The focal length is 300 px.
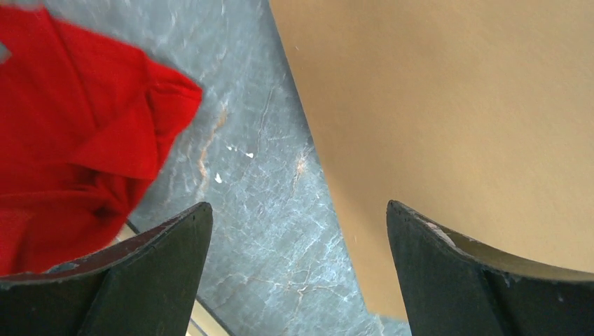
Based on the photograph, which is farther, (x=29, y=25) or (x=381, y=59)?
(x=29, y=25)

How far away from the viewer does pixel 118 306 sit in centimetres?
7.3

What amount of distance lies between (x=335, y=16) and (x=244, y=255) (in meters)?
0.276

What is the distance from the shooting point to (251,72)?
12.30 inches

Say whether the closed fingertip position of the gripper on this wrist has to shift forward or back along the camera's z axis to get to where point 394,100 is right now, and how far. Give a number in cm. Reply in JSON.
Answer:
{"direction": "forward", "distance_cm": 13.6}

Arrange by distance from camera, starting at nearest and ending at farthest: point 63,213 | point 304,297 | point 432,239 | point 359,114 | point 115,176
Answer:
point 432,239
point 63,213
point 359,114
point 115,176
point 304,297

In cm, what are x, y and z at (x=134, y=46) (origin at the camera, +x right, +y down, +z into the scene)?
(-17.9, -13.1, 32.1)

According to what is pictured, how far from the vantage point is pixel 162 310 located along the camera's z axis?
9.5 cm

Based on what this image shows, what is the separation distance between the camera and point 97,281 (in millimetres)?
65

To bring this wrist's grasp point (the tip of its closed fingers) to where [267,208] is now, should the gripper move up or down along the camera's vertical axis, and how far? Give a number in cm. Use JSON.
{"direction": "down", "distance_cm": 2.6}

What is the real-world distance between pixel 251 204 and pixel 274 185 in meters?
0.035

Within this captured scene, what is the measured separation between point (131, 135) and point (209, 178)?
9.2cm

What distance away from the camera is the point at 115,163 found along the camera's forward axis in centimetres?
31.5

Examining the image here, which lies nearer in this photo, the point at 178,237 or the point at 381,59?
the point at 178,237

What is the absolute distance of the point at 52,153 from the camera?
0.333 metres

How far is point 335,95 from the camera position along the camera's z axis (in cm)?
30.1

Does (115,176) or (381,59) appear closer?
(381,59)

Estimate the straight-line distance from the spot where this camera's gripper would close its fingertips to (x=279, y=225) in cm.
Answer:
20.1

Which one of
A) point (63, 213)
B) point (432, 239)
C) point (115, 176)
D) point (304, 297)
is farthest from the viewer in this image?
point (304, 297)

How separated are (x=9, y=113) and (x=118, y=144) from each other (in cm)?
13.4

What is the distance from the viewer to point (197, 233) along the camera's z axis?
0.418ft

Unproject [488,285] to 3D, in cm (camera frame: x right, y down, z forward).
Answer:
(4.2, 2.6, 6.7)

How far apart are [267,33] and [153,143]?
0.536ft

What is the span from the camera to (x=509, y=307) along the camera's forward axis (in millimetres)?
61

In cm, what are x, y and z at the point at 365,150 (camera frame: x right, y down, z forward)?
(6.4, -1.9, 30.5)

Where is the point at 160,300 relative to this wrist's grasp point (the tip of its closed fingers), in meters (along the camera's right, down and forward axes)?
(-0.042, 0.022, -0.056)

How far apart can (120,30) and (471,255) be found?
0.384 metres
